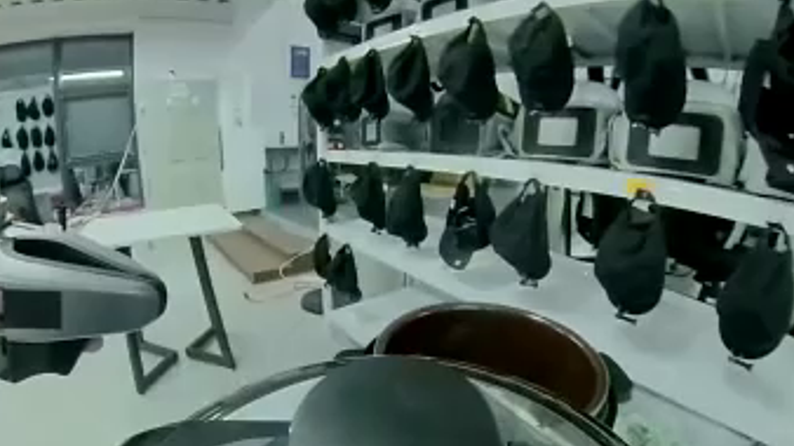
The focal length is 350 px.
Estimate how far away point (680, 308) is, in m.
0.950
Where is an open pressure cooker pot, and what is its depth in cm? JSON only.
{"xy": [496, 343], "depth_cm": 42.0}
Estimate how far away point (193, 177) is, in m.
3.703
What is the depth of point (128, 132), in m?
3.518
